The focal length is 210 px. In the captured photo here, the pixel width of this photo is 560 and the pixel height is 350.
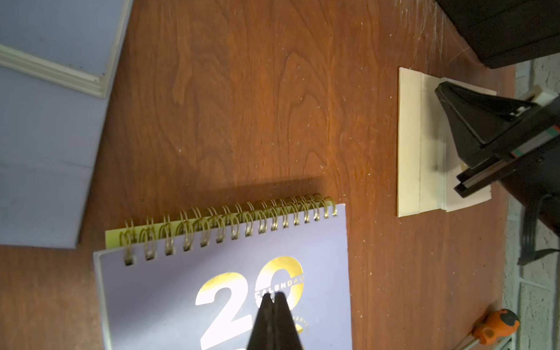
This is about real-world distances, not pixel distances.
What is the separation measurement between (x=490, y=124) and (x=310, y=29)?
0.649ft

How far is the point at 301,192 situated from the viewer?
175 mm

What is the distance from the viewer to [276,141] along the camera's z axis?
162 mm

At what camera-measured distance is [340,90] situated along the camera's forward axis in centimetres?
19.1

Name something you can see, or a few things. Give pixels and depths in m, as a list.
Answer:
- lime-green strip [112,238]: 0.104 m

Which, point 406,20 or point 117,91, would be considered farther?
point 406,20

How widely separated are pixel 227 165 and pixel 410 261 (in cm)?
24.4

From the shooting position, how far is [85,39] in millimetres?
98

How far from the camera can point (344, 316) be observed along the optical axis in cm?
16.1

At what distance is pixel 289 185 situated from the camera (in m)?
0.169

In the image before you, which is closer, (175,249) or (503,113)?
(175,249)

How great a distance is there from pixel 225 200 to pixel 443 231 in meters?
0.298

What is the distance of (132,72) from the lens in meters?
0.117

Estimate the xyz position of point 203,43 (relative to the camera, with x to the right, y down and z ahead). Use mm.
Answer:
(-49, -79, 134)

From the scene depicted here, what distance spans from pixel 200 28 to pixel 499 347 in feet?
2.136

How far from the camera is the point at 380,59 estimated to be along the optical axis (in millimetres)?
214

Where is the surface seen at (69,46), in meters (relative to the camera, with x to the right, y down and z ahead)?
(-0.097, -0.056, 0.095)

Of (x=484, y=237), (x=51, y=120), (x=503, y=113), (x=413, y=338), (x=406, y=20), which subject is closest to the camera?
(x=51, y=120)
